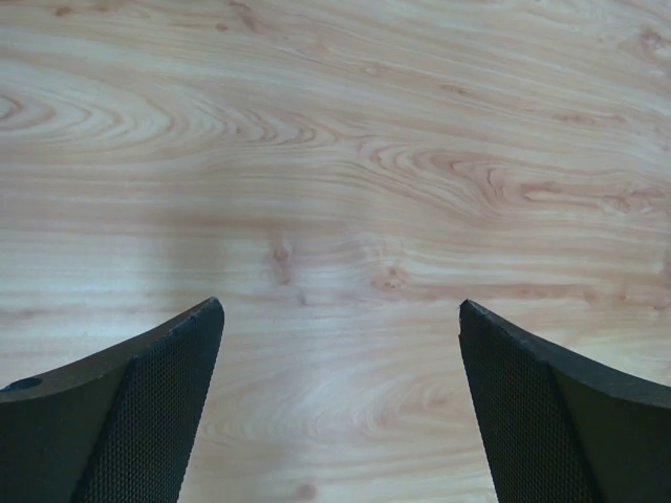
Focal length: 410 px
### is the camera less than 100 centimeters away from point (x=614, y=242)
Yes

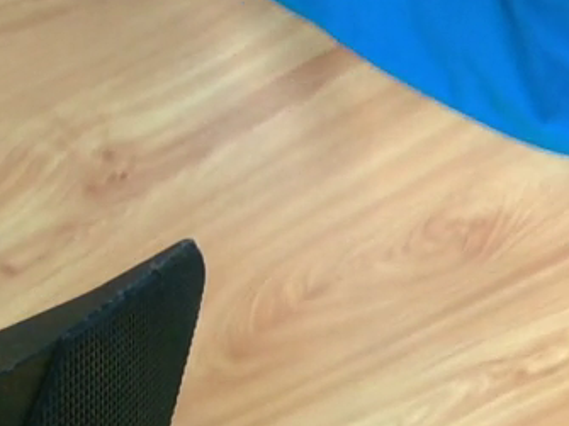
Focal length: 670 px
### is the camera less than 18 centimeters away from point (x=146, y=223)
No

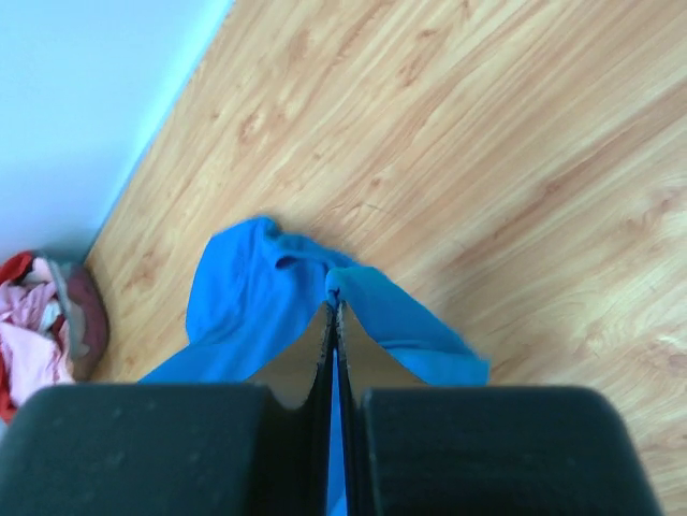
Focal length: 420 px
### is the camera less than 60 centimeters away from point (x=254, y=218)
Yes

